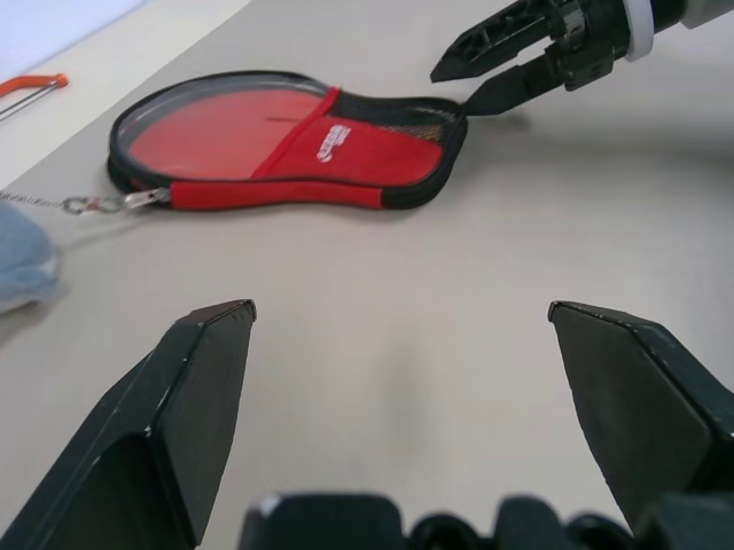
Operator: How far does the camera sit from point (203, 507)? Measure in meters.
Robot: 0.071 m
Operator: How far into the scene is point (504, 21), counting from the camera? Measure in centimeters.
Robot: 27.5 cm
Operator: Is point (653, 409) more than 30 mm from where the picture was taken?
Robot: yep
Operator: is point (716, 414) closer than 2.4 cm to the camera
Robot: nope
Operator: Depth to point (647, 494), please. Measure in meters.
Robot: 0.069 m
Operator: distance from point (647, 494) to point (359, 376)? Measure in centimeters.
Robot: 14.6 cm
